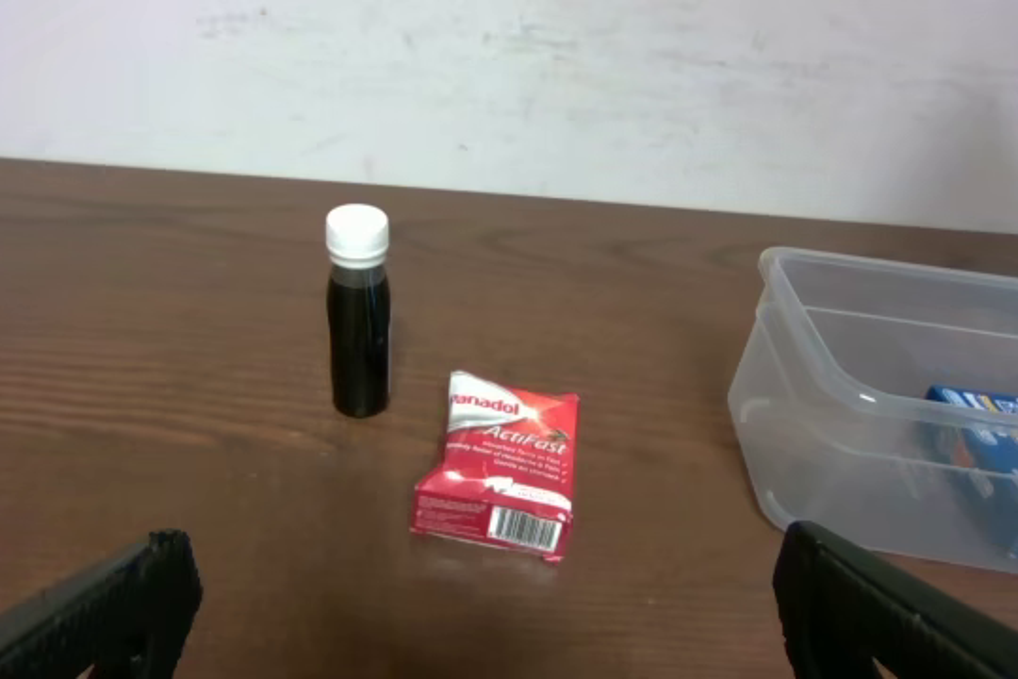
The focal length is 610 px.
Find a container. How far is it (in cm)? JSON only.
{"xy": [843, 408], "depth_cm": 24.4}
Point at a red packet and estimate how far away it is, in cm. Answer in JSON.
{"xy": [502, 485], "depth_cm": 26.7}
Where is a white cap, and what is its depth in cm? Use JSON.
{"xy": [359, 234], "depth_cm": 28.7}
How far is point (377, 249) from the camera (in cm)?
29.3
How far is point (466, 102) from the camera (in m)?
0.529
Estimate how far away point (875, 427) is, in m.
0.245
